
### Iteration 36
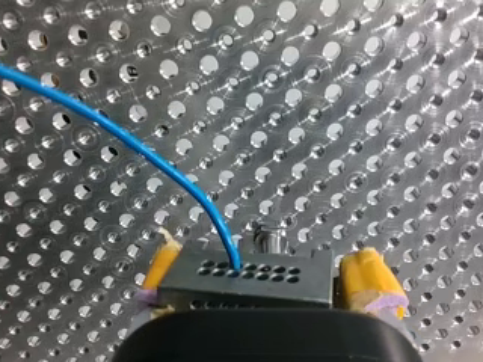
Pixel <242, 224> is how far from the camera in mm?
about 259 millimeters

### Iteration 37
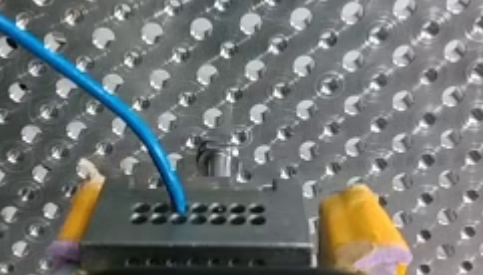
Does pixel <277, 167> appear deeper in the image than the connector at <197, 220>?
yes

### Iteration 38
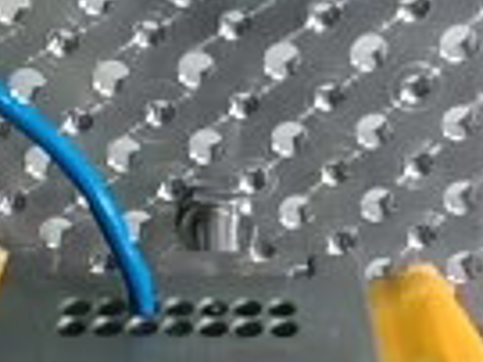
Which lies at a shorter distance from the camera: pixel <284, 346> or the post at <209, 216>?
pixel <284, 346>
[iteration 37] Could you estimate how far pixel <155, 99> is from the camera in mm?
about 254 millimeters

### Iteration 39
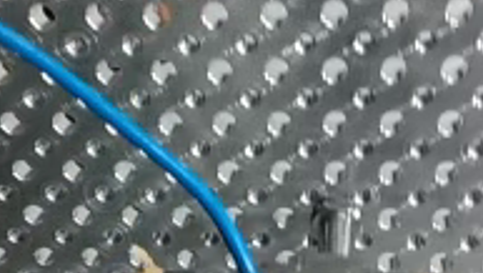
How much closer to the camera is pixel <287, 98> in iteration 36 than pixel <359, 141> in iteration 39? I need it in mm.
38 millimeters
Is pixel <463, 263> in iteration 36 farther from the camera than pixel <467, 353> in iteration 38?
yes
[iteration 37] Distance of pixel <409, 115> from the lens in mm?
about 259 millimeters
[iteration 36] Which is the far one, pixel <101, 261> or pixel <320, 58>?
pixel <101, 261>
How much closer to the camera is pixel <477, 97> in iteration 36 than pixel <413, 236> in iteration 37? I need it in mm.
62 millimeters
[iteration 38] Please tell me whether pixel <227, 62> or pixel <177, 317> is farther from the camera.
pixel <227, 62>
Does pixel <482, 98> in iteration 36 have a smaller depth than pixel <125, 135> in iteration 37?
yes
